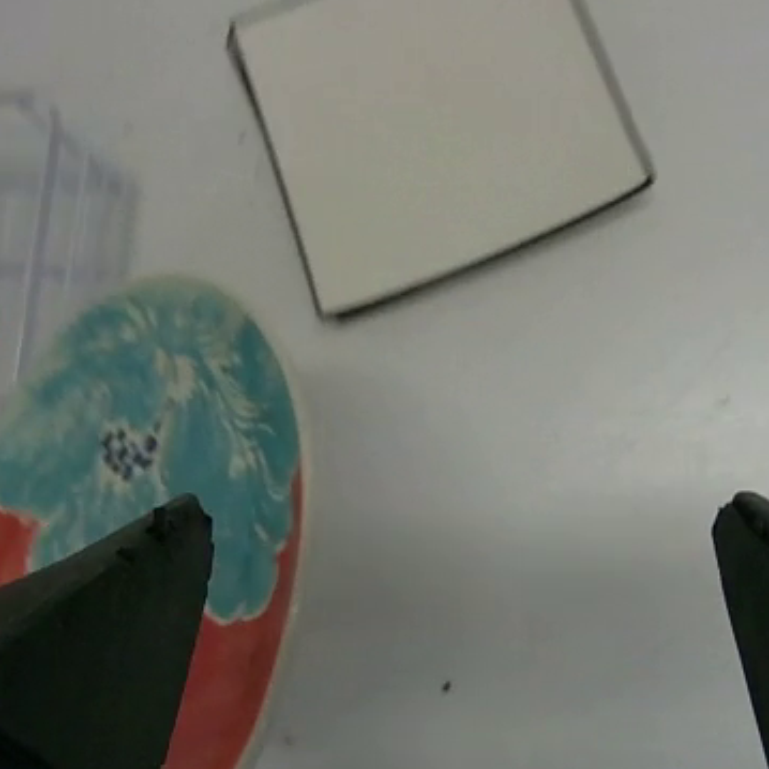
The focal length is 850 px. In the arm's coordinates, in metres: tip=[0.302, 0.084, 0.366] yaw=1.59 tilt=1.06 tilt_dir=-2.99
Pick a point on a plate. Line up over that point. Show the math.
Plate: at (157, 399)
Spot straight below the gripper: (605, 536)
Offset right in the picture ≈ -0.138 m
Offset up in the picture ≈ 0.047 m
Picture right, in the arm's axes = (cos(yaw), sin(yaw)) = (cos(1.59), sin(1.59)) = (-0.019, 1.000)
Picture up, in the arm's axes = (-sin(yaw), cos(yaw)) = (-1.000, -0.019)
Move = offset right · picture right + offset up · picture up = -0.138 · (-0.019, 1.000) + 0.047 · (-1.000, -0.019) = (-0.044, -0.139) m
Goal = tip + move = (0.302, 0.084) + (-0.044, -0.139) = (0.258, -0.055) m
Distance to move = √((-0.044)² + (-0.139)²) = 0.146 m
Lined up already (within 0.02 m)? 0.146 ≥ 0.02, so no
